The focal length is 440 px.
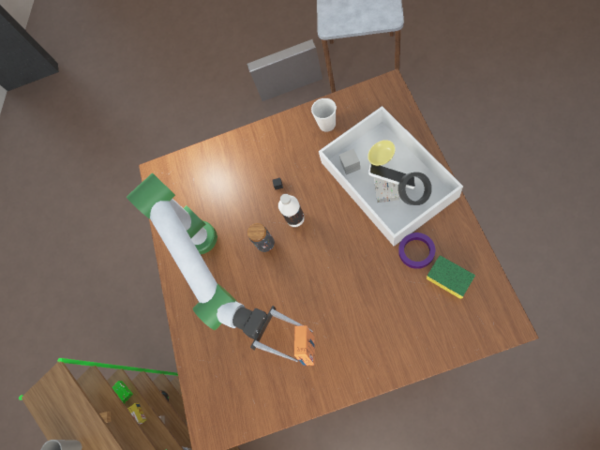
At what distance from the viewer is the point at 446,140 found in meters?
2.433

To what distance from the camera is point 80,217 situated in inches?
106.13

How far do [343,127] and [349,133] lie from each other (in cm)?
10.1

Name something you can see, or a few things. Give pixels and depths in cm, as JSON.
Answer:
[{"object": "bowl", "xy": [382, 153], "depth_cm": 141.0}, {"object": "box", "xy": [304, 345], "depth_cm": 101.3}, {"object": "sponge", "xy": [450, 277], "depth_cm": 124.6}]

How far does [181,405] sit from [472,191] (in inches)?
69.30

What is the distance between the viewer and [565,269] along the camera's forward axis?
207.2cm

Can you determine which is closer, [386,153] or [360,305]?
[360,305]

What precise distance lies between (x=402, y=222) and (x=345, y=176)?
0.806 ft

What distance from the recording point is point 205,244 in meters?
1.430

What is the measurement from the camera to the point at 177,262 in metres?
1.142

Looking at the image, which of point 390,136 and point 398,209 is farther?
point 390,136

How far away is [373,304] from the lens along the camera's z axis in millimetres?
1296

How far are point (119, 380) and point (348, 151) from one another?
1.233 m

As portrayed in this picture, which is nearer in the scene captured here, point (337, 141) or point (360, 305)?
point (360, 305)

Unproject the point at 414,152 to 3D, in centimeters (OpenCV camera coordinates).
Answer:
(37.5, -23.7, 143.1)

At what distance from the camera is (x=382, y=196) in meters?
1.380

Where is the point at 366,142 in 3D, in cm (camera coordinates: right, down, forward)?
(22.5, -28.1, 149.4)

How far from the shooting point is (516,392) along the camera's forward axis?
1927 millimetres
